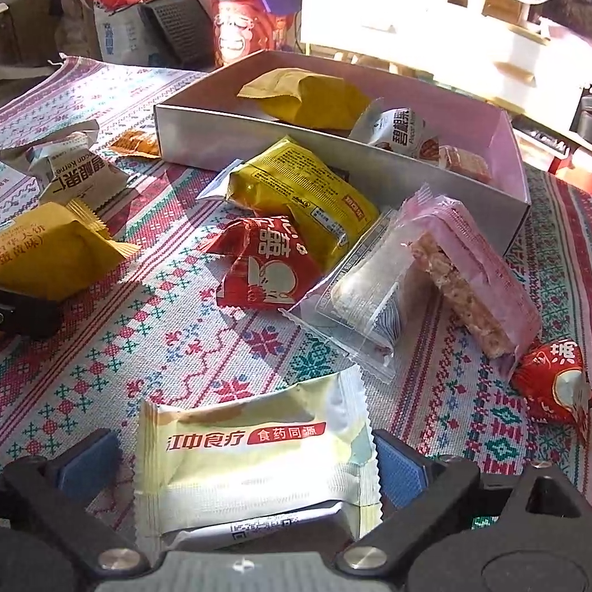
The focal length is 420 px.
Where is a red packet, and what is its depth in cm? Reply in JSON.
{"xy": [265, 265], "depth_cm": 17.9}
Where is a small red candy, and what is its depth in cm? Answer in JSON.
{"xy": [553, 386], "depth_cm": 13.0}
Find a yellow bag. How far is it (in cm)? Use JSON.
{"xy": [307, 195], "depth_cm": 19.4}
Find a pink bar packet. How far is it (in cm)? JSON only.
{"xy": [469, 268], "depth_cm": 15.9}
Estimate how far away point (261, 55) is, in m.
0.349
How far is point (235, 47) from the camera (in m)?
1.101
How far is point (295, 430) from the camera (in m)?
0.135
